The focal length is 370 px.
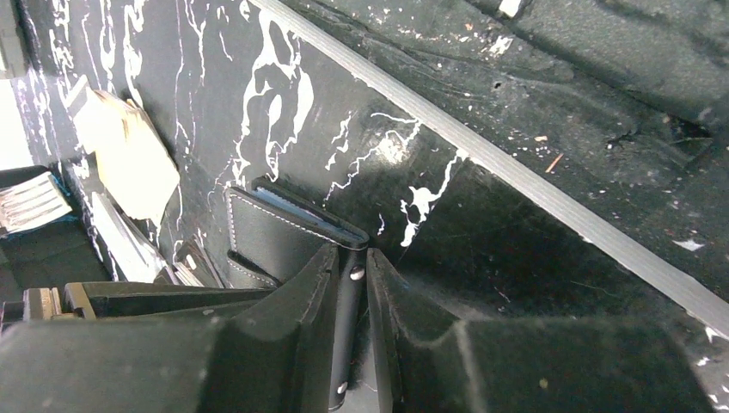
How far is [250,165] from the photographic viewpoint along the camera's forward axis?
0.189 metres

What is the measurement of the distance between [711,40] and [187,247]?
29.1cm

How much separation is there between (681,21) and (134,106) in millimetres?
286

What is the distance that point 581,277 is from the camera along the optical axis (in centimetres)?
10.2

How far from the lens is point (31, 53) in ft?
1.282

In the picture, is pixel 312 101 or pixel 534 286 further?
pixel 312 101

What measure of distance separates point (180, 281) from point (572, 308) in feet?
0.961

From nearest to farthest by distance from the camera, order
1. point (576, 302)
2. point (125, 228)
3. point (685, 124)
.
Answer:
1. point (685, 124)
2. point (576, 302)
3. point (125, 228)

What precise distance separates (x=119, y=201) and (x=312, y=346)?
11.36 inches

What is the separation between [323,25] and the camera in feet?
0.487

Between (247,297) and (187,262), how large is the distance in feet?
0.460

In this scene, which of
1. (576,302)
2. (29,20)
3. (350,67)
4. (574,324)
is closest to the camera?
(574,324)

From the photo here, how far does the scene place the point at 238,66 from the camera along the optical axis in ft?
0.557

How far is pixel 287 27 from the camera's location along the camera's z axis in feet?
0.468

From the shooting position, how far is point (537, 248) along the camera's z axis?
4.23 inches

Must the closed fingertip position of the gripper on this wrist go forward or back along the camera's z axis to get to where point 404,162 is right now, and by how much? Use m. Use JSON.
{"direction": "back", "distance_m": 0.021}

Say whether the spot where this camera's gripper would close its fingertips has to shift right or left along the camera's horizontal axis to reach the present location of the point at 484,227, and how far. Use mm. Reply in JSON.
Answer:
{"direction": "right", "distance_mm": 42}

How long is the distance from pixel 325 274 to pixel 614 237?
0.270 feet

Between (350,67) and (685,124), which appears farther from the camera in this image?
(350,67)

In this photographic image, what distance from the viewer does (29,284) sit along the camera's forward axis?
0.432 m

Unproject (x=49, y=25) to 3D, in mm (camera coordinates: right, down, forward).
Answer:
(-270, -161, 322)

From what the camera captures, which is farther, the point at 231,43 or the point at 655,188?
the point at 231,43

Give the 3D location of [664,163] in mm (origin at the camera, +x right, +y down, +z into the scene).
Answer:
(79, -12, 94)

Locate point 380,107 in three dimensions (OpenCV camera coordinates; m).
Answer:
(0.008, -0.035, 0.127)

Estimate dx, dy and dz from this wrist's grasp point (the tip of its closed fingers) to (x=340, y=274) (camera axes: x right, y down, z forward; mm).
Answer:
(-4, 8, 2)

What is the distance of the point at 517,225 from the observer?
10.9cm

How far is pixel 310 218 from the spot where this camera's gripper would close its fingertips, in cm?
2.5
